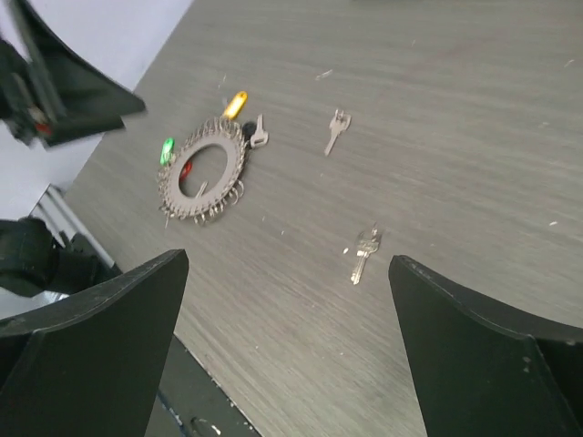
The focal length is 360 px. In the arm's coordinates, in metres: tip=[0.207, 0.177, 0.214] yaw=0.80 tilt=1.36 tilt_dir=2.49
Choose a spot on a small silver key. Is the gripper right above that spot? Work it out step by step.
Small silver key: pixel (260, 138)
Going straight down, the gripper lands at: (400, 328)
Gap right in the picture ≈ -0.146 m
Gap up in the picture ≈ 0.247 m
Picture right, in the arm's axes = (cos(yaw), sin(yaw)) = (cos(0.80), sin(0.80)) = (0.697, 0.717)
Picture up, in the arm's axes = (-sin(yaw), cos(yaw)) = (-0.717, 0.697)
Move = gap right · picture right + gap up · picture up = -0.146 · (0.697, 0.717) + 0.247 · (-0.717, 0.697) = (-0.279, 0.067) m
Goal = tip + move = (0.207, 0.177) + (-0.279, 0.067) = (-0.072, 0.244) m
Length of the move = √((-0.279)² + 0.067²) = 0.287 m
Lined up (within 0.02 m)? 0.287 ≥ 0.02, so no
